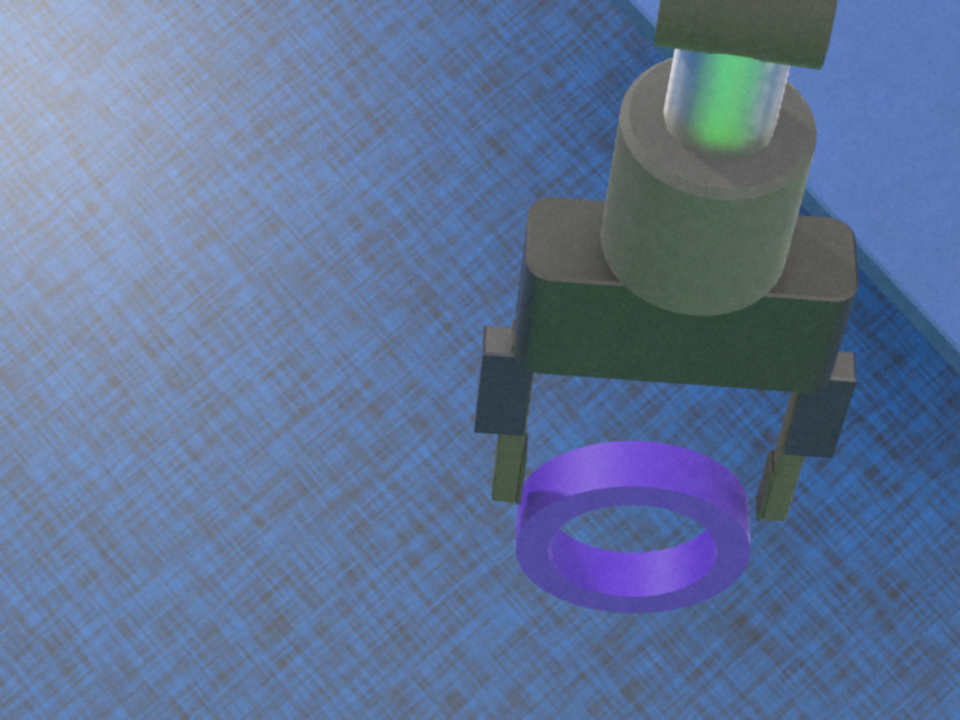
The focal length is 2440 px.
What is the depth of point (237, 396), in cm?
196.2
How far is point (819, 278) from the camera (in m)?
0.941
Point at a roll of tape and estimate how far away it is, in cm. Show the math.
Pixel: (640, 485)
Edge pixels: (516, 527), (749, 527)
Apparent span = 749 - 516 = 233 px
Actual span ~ 10.3 cm
Distance = focal length * actual span / apparent span = 2440 * 10.3 / 233 = 107.9 cm
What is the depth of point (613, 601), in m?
1.134
